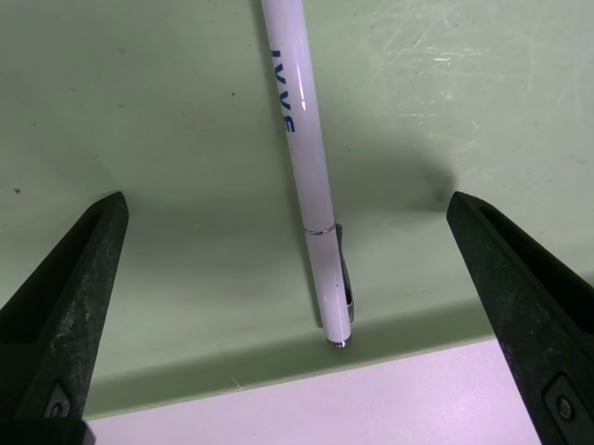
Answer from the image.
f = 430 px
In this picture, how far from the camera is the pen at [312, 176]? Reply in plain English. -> The camera is separated from the pen at [312, 176] by 11.8 centimetres.
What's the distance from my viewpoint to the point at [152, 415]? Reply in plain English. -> The photo places the point at [152, 415] at a depth of 17.4 centimetres.
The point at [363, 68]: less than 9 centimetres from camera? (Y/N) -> N
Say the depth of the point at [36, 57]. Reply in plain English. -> In camera coordinates, the point at [36, 57] has a depth of 9.8 centimetres.
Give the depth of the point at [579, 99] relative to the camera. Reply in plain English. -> The distance between the lens and the point at [579, 99] is 12.1 centimetres.
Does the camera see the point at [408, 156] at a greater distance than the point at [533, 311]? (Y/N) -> Y
